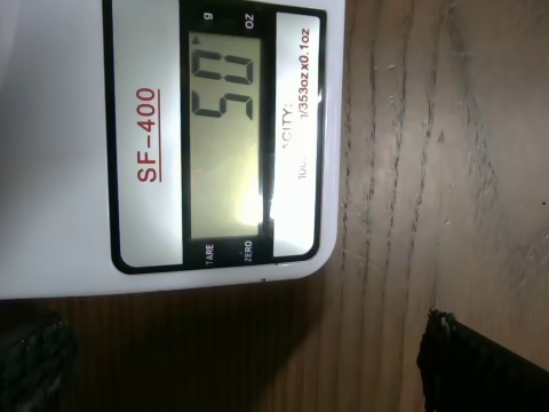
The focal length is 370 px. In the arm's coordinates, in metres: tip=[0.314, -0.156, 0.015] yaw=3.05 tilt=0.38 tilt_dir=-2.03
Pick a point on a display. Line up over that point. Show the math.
Display: at (225, 136)
Spot straight below the gripper: (236, 300)
Offset right in the picture ≈ -0.006 m
Offset up in the picture ≈ 0.052 m
Picture right, in the arm's axes = (cos(yaw), sin(yaw)) = (cos(3.05), sin(3.05)) = (-0.996, 0.091)
Picture up, in the arm's axes = (-sin(yaw), cos(yaw)) = (-0.091, -0.996)
Move = offset right × picture right + offset up × picture up = -0.006 × (-0.996, 0.091) + 0.052 × (-0.091, -0.996) = (0.001, -0.052) m
New position = tip + move = (0.314, -0.156) + (0.001, -0.052) = (0.315, -0.208) m
Distance to move = √(0.001² + (-0.052)²) = 0.052 m
Lined up before moving (within 0.02 m)? 0.052 ≥ 0.02, so no
